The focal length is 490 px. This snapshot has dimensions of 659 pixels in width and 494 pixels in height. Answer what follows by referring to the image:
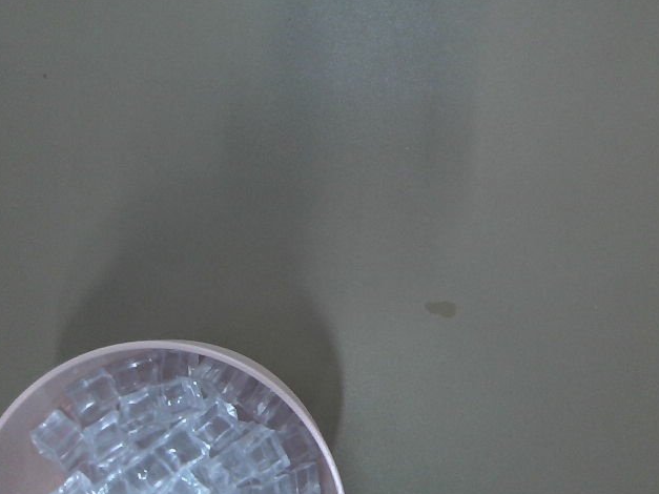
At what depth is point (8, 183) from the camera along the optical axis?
0.344 metres

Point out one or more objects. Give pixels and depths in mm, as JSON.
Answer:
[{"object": "cubes", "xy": [172, 440], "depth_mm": 286}]

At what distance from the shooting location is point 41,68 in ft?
1.120

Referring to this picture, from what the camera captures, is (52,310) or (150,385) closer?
(150,385)

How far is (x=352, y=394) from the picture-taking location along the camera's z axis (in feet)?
1.137

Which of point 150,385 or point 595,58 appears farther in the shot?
point 595,58

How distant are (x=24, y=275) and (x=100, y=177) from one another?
8.9 centimetres

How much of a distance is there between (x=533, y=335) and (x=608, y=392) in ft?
0.221

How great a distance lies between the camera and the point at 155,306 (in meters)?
0.346

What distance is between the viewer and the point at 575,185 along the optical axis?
0.341 metres

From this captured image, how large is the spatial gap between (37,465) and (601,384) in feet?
1.227

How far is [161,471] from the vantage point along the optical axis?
282 millimetres

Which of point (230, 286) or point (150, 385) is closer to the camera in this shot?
point (150, 385)

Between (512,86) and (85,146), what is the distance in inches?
11.93

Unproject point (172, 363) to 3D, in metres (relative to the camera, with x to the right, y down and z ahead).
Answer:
(-0.094, 0.069, 0.291)

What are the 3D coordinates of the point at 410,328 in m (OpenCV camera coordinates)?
(0.057, 0.058, 0.345)

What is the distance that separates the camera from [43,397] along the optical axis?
0.887 ft

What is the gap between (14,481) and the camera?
10.95 inches
